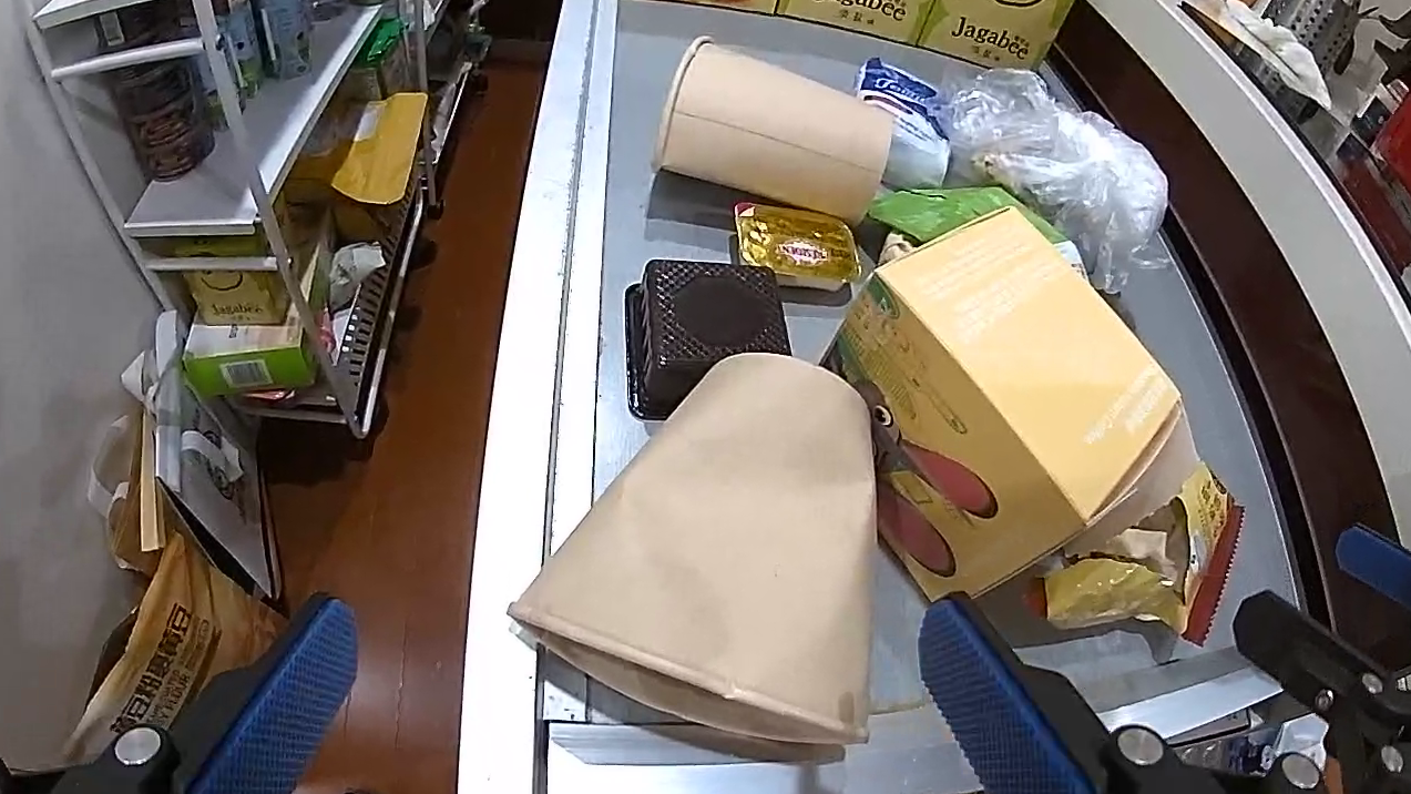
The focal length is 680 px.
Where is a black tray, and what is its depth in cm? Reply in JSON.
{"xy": [709, 327], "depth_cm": 21.2}
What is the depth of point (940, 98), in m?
0.29
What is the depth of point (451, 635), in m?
0.85
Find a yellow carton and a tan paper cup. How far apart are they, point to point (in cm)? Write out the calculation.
Yellow carton: pixel (1009, 405), depth ≈ 14.5 cm
Tan paper cup: pixel (732, 560), depth ≈ 15.1 cm
Gap across the image ≈ 7.6 cm
Depth gap = 15.1 - 14.5 = 0.6 cm
Total distance = √(gap across the image² + depth gap²) = √(7.6² + 0.6²) = 7.6 cm
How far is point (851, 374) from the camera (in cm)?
18.7
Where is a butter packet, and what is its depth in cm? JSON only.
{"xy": [793, 244], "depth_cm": 24.6}
